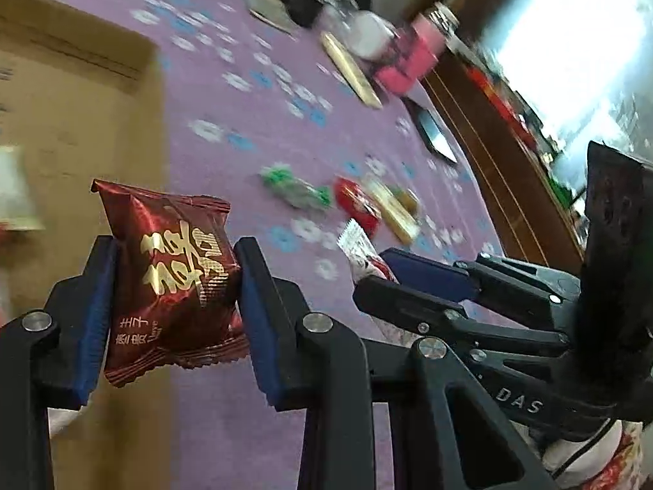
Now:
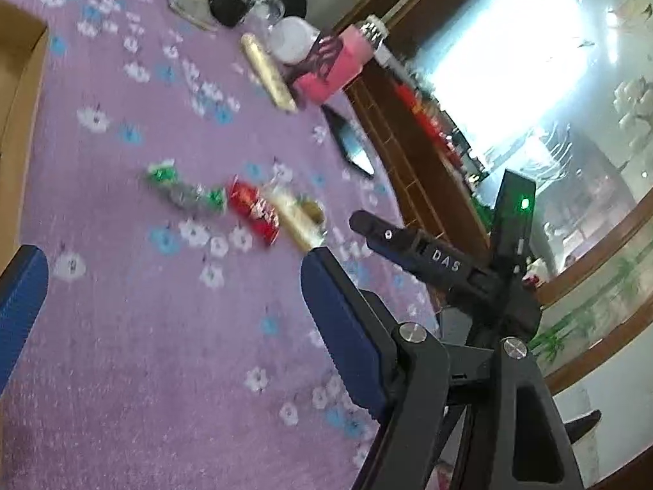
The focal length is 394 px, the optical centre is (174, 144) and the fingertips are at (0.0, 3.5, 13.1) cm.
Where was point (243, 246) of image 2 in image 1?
[350, 239]
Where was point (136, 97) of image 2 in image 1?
[240, 106]
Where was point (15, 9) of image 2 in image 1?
[122, 31]
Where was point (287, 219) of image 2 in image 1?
[386, 210]
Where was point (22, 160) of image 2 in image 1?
[163, 174]
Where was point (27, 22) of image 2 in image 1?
[135, 43]
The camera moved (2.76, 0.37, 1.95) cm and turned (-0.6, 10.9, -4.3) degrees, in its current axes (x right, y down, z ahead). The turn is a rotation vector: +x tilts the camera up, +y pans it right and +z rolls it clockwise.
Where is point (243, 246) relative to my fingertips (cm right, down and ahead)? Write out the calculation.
Match in image 1: (350, 239)
Lens distortion: too large to triangulate
Depth by eye ~ 30.5 cm
Right of the camera ~ 5.5 cm
Down from the camera ~ 8.1 cm
From the fingertips = (right, down, depth) - fingertips = (5.5, 8.1, 30.5) - (0.0, 3.5, 13.1) = (5.5, 4.6, 17.4) cm
Between the fingers? no
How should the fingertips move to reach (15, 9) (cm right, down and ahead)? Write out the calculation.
Match in image 1: (122, 31)
Lens distortion: too large to triangulate
Depth by eye ~ 24.8 cm
Right of the camera ~ -11.2 cm
Down from the camera ~ -9.5 cm
From the fingertips = (right, down, depth) - fingertips = (-11.2, -9.5, 24.8) - (0.0, 3.5, 13.1) = (-11.2, -13.0, 11.7) cm
Between the fingers? no
